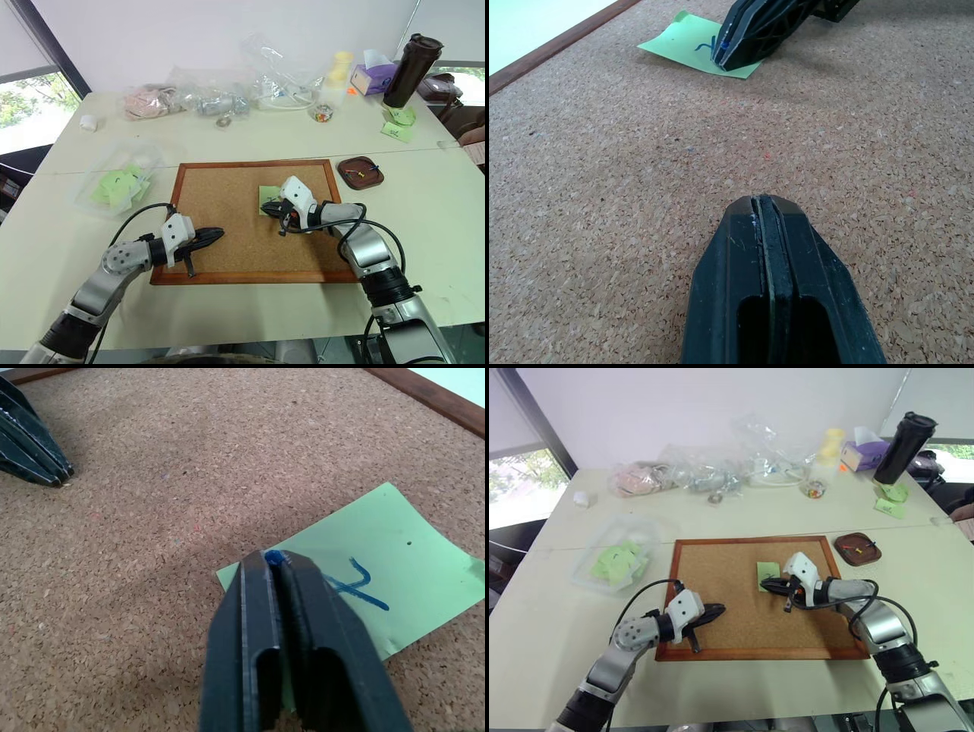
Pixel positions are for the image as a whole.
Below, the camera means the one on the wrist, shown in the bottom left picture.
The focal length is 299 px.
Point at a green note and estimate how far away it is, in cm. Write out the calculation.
Position in the image: (383, 569)
Opposite edges: (333, 513), (446, 622)
Apparent size = sqrt((446 - 333)^2 + (622 - 513)^2) = 157 px
Actual size ≈ 5.3 cm
Distance from the camera = focal length * actual size / apparent size = 299 * 5.3 / 157 = 10.1 cm
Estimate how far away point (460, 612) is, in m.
0.09
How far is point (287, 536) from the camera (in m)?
0.12
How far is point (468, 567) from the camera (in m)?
0.10
